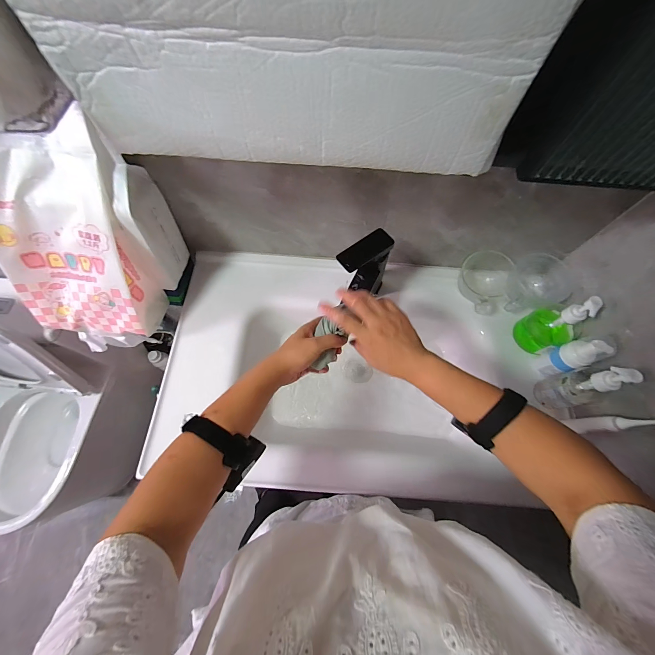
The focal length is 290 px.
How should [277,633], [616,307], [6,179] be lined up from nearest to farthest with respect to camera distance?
[277,633] < [6,179] < [616,307]

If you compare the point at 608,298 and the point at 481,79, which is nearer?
the point at 481,79

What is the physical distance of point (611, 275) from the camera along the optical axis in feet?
1.692

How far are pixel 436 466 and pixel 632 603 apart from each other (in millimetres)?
336

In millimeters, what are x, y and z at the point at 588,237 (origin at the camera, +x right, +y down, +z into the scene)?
(499, -172, 560)

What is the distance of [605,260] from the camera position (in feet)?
1.733

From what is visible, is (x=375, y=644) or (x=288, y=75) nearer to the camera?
(x=375, y=644)

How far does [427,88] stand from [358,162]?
3.43 inches

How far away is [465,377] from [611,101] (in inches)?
11.83

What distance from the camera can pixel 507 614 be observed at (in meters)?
0.209

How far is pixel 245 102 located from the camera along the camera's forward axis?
10.67 inches

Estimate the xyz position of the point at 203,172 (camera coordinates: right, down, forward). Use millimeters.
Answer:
(-203, -255, 479)

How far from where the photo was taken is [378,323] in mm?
406

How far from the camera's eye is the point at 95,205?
437 mm

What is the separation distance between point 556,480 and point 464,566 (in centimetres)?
13.7

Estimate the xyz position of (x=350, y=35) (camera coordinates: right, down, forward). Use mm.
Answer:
(18, -224, 224)

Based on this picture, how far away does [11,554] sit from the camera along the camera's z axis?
110.9cm

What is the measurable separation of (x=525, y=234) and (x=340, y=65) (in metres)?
0.500

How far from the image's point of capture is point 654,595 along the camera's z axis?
0.648ft

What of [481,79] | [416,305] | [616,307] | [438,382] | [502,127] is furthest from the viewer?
[416,305]

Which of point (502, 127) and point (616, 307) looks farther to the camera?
point (616, 307)

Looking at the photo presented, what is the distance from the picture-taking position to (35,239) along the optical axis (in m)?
0.471

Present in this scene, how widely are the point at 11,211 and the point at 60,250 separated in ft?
0.239
